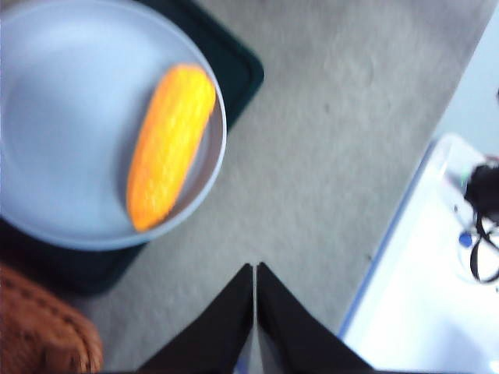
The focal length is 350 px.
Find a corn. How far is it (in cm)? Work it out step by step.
Pixel: (170, 143)
Opposite edges: (134, 227), (197, 65)
Span in pixels = √((197 − 134)² + (227 − 65)²) = 174 px
Actual span ≈ 14.5 cm
Depth = focal length × actual span / span in pixels = 350 × 14.5 / 174 = 29.2 cm
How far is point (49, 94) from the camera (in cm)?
30.4
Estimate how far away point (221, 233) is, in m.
0.33
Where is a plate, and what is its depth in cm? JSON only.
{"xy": [63, 117], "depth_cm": 30.4}
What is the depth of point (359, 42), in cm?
41.8
